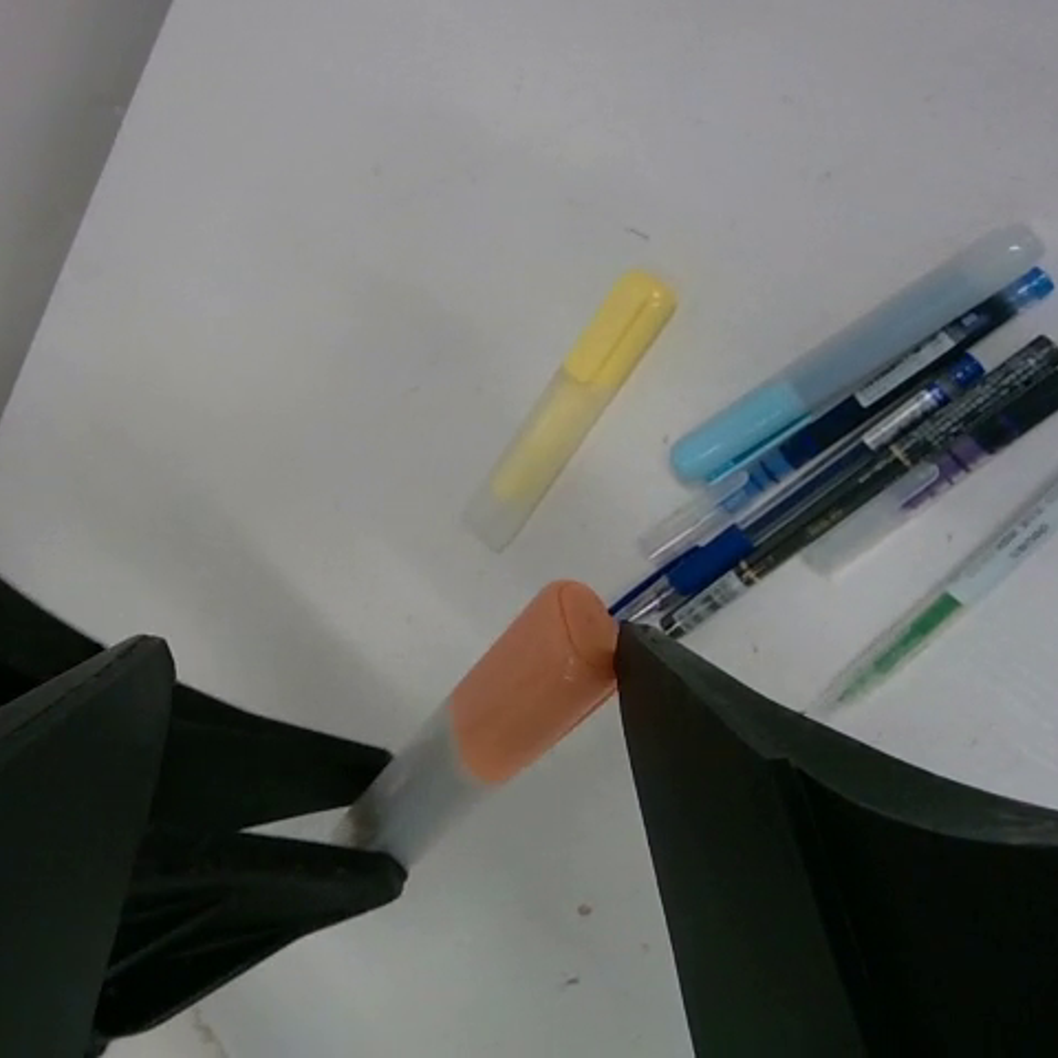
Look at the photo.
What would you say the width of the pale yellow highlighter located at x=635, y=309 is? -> I'd put it at 2.3 cm.
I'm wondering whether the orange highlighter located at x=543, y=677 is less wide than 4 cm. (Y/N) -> Y
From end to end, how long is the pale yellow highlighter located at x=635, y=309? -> Estimated 12.0 cm.
